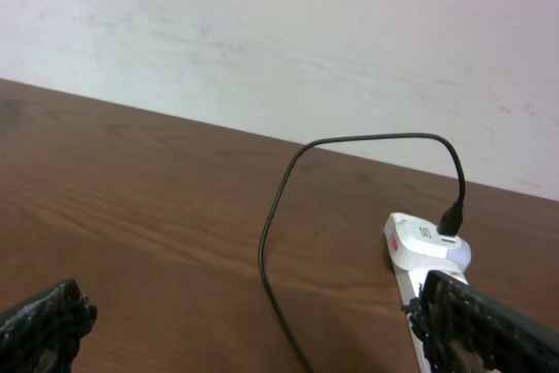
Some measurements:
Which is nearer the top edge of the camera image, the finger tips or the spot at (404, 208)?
The spot at (404, 208).
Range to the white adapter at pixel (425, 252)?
31.8 cm.
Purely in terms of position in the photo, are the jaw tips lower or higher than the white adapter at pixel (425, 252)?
Lower.
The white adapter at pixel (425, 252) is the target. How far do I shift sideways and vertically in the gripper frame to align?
Right 17.2 cm, then down 11.9 cm.
